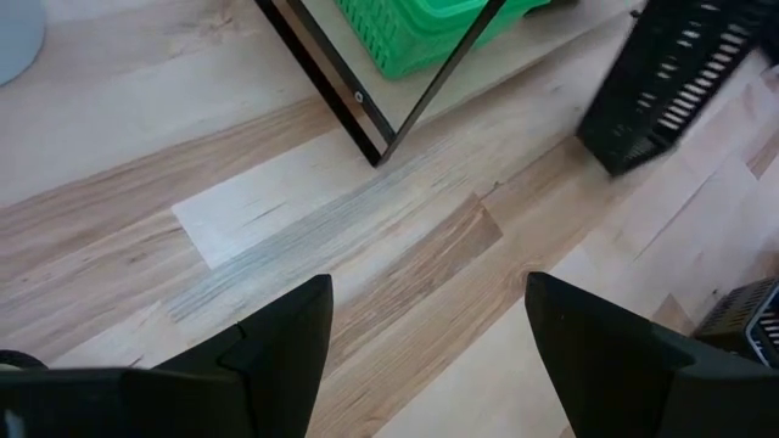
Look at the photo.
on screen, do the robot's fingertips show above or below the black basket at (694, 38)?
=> In the picture, the robot's fingertips are below the black basket at (694, 38).
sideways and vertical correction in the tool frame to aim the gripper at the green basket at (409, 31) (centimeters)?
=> The gripper should go 0.2 centimeters to the left and 7.9 centimeters up.
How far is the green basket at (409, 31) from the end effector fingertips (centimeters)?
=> About 14.6 centimeters straight-line.
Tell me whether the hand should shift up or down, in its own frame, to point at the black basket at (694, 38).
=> To aim directly at the black basket at (694, 38), the end effector must shift, in its own frame, up.
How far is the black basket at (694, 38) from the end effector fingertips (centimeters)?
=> About 27.8 centimeters straight-line.
